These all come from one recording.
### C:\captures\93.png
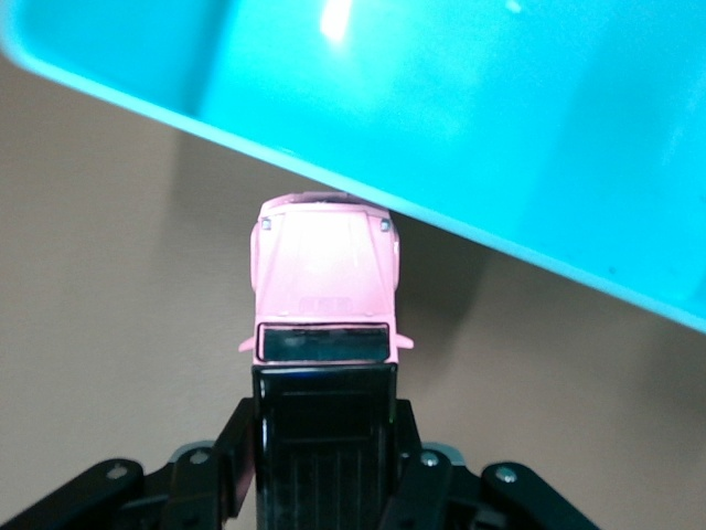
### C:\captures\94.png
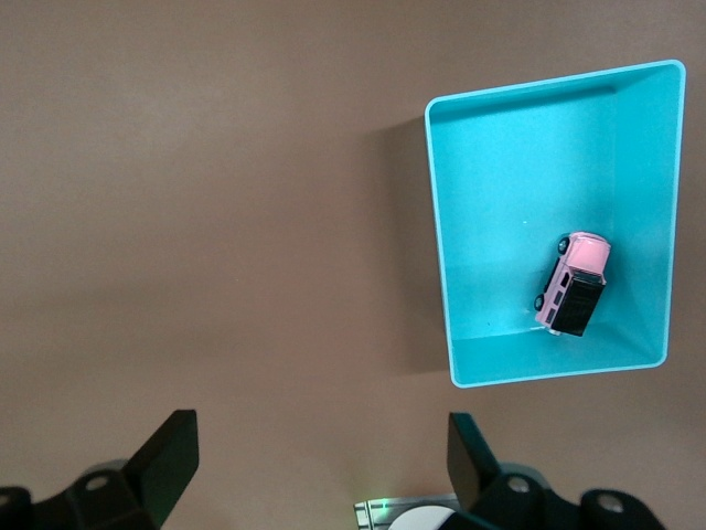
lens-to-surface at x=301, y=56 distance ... 50.8 cm.
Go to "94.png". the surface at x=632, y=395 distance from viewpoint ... 60.6 cm.
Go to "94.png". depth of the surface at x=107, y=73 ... 52.5 cm.
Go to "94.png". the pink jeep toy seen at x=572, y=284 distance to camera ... 49.6 cm.
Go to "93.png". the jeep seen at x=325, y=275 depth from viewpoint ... 15.1 cm.
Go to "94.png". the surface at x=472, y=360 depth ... 54.3 cm.
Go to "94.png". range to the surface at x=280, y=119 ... 52.9 cm.
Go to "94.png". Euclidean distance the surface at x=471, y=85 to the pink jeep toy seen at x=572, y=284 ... 26.4 cm.
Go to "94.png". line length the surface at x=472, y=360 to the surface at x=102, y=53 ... 59.8 cm.
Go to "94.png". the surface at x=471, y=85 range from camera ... 50.7 cm.
